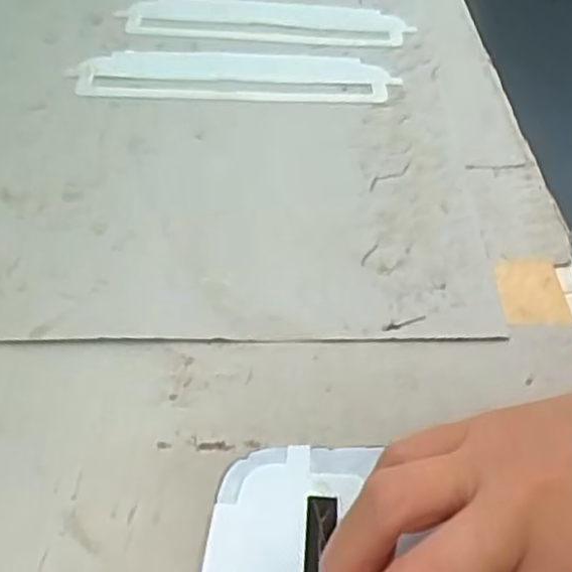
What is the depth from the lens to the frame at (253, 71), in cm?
43.4
